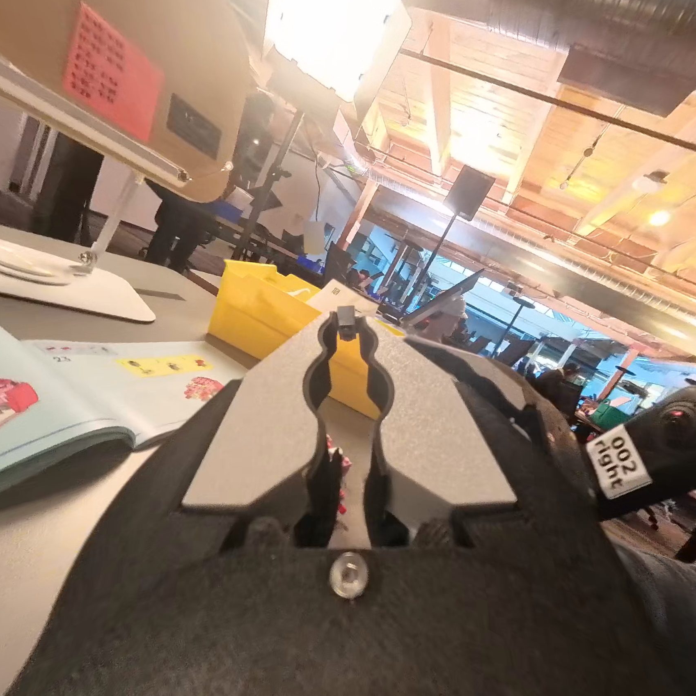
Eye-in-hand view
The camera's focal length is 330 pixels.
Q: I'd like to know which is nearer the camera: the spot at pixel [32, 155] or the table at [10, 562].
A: the table at [10, 562]
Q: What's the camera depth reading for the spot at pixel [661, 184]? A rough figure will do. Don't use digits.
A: three hundred fourteen centimetres
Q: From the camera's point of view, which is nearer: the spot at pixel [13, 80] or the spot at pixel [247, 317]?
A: the spot at pixel [13, 80]
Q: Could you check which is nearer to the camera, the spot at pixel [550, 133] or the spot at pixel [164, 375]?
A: the spot at pixel [164, 375]
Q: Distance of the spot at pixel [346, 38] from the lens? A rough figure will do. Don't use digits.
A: sixty-nine centimetres
